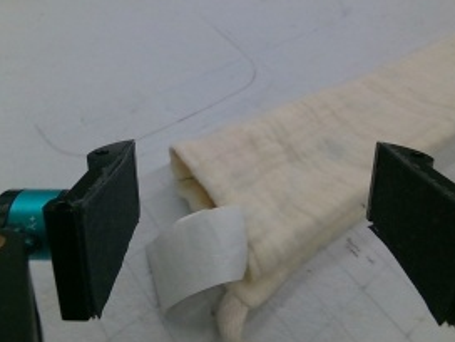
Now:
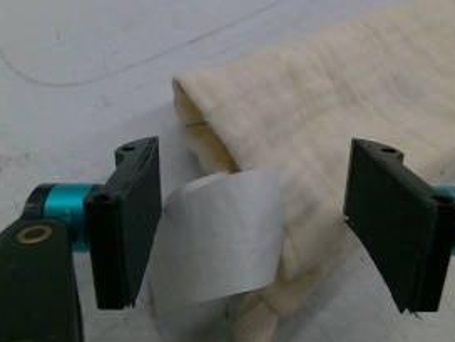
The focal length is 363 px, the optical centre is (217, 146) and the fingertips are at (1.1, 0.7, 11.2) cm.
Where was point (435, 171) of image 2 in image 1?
[356, 204]
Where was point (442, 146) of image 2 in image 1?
[358, 187]
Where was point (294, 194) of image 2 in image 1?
[255, 222]
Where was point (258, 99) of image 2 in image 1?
[228, 159]
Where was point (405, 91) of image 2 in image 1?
[333, 150]
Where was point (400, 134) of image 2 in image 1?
[330, 180]
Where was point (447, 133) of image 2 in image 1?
[361, 177]
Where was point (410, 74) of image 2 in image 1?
[337, 138]
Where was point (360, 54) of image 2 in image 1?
[300, 125]
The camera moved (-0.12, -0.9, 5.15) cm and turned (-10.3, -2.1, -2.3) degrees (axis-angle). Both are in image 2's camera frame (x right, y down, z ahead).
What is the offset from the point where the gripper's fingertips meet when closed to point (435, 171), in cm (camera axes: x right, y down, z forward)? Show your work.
In image 1: (356, 204)
Lens distortion: small
Without the rotation = (356, 204) rotated by (10.3, 2.1, 2.3) degrees = (368, 144)
Disparity in x = 368 - 435 = -67 px
Pixels from centre = 368 - 217 = 151 px
Depth = (focal length × move right - pixels from centre × move ahead) / disparity = (363 × (-0.12) - 151 × 5.15) / (-67) = (-43.56 - 777.65) / (-67) = -821.21 / (-67) = 12.3 cm
Right of the camera = (x - centre x) × depth / focal length = (435 - 217) × 12.3 / 363 = 7.4 cm
Down from the camera = (y - centre y) × depth / focal length = (171 - 146) × 12.3 / 363 = 0.8 cm
Offset = (right, down, depth) - fingertips = (7.4, 0.8, 12.3) - (1.1, 0.7, 11.2) = (6.3, 0.1, 1.1) cm
Between the fingers? no
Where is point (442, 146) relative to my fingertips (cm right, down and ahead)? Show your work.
In image 1: (358, 187)
Lens distortion: small
Without the rotation = (358, 187) rotated by (10.3, 2.1, 2.3) degrees = (372, 128)
Disparity in x = 372 - 442 = -70 px
Pixels from centre = 372 - 217 = 155 px
Depth = (focal length × move right - pixels from centre × move ahead) / disparity = (363 × (-0.12) - 155 × 5.15) / (-70) = (-43.56 - 798.25) / (-70) = -841.81 / (-70) = 12.0 cm
Right of the camera = (x - centre x) × depth / focal length = (442 - 217) × 12.0 / 363 = 7.4 cm
Down from the camera = (y - centre y) × depth / focal length = (146 - 146) × 12.0 / 363 = 0.0 cm
Offset = (right, down, depth) - fingertips = (7.4, 0.0, 12.0) - (1.1, 0.7, 11.2) = (6.3, -0.7, 0.8) cm
Between the fingers? no
